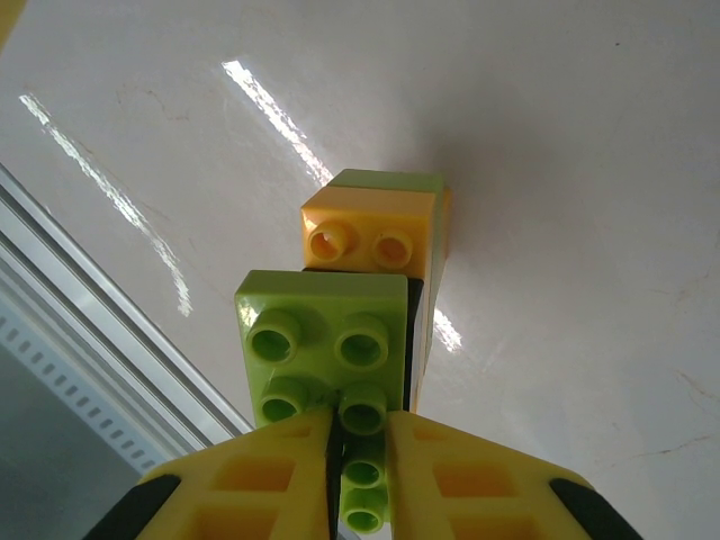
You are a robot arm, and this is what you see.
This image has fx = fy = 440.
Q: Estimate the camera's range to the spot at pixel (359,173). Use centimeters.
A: approximately 13.1 cm
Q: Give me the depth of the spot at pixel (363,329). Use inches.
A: approximately 3.2 in
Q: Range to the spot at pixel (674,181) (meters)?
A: approximately 0.151 m
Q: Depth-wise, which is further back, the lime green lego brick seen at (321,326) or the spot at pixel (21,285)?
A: the spot at pixel (21,285)
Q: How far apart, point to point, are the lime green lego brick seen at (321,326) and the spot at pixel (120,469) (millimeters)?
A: approximately 349 mm
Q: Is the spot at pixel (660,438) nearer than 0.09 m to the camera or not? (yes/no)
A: no
